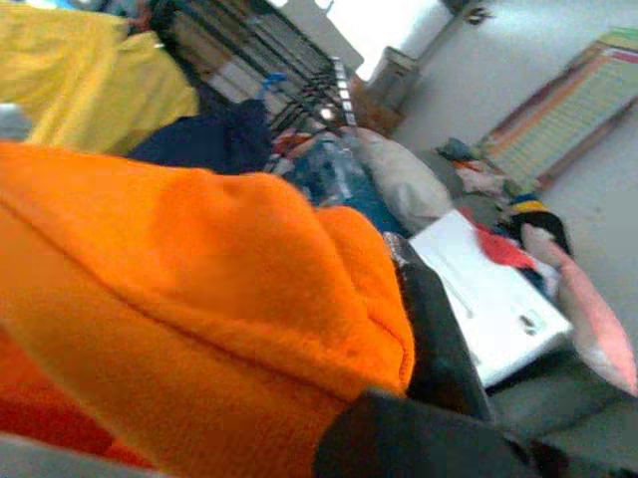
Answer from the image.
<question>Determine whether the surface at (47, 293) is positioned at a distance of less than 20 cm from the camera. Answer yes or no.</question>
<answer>Yes</answer>
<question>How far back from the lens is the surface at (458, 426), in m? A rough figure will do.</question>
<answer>The surface at (458, 426) sits about 0.06 m away.</answer>
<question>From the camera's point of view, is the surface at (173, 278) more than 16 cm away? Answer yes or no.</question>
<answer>No</answer>
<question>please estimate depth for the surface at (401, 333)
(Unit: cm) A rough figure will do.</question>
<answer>Around 6 cm.</answer>
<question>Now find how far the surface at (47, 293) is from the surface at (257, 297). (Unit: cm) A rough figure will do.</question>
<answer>~4 cm</answer>
